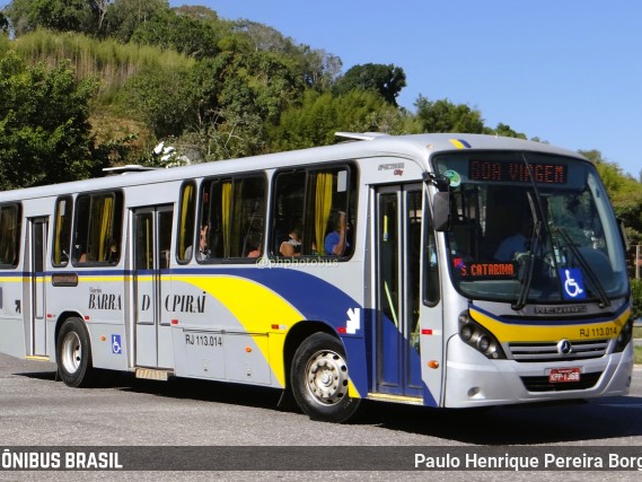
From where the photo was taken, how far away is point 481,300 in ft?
37.7

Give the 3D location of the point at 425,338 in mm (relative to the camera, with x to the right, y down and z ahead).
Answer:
(1018, 941, 11789)

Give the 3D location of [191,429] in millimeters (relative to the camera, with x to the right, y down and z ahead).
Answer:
(-1354, 1966, 12663)

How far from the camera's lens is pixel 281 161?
46.7 feet

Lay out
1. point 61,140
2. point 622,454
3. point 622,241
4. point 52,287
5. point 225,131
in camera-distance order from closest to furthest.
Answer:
1. point 622,454
2. point 622,241
3. point 52,287
4. point 61,140
5. point 225,131

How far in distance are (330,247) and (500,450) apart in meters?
3.29

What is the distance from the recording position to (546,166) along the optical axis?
41.1 feet

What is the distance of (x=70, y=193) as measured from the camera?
18.9 meters

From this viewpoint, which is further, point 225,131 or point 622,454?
point 225,131

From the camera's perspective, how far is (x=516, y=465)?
33.5ft

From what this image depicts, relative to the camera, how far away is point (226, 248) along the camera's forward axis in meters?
15.1

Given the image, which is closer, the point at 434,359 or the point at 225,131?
the point at 434,359

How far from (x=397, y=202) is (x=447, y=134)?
876 mm

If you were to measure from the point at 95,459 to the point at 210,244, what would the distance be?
5244mm

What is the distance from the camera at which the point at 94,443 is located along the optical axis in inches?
454

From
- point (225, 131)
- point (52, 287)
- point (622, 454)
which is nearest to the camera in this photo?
point (622, 454)

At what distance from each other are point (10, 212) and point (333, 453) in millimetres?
11202

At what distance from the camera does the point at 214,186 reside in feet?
50.6

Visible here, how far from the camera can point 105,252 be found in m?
17.7

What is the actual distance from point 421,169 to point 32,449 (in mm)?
4603

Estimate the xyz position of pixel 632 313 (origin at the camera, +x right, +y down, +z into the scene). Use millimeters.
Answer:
(3187, 739, 12452)

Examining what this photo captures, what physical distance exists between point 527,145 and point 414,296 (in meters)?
2.07

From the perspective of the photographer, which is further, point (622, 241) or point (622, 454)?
point (622, 241)
